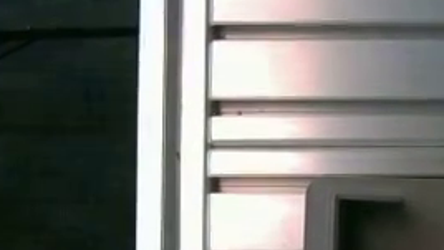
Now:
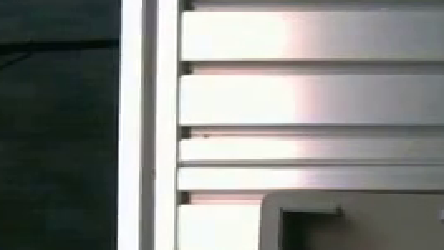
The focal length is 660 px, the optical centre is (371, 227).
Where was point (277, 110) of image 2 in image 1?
[325, 82]
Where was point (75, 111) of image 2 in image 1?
[79, 104]
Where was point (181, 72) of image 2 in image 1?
[211, 37]
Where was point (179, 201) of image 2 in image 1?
[209, 188]
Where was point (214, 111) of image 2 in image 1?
[250, 84]
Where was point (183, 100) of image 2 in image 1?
[213, 70]
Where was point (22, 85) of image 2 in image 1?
[24, 76]
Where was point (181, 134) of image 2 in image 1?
[211, 110]
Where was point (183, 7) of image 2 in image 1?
out of view
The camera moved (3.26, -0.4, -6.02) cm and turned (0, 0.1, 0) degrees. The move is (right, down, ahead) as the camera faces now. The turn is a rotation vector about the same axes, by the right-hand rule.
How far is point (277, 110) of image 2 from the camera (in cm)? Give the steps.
Same point in image 1: (325, 82)
Lens distortion: small
Corrected for the turn = (325, 82) rotated by (0, -0.1, 0) degrees = (324, 82)
Parallax in x = 324 - 277 = 47 px
Pixels from centre = 324 - 371 = -47 px
Depth = (focal length * move right - pixels from centre * move ahead) / parallax = (660 * 3.26 - (-47) * (-6.02)) / 47 = (2151.6 - 282.94) / 47 = 1868.66 / 47 = 39.8 cm
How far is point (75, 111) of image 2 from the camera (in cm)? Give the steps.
Same point in image 1: (79, 104)
Lens distortion: small
Corrected for the turn = (79, 104) rotated by (0, -0.1, 0) degrees = (78, 104)
Parallax in y = 104 - 111 = -7 px, too small to triangulate
Estimated depth: about 127.3 cm
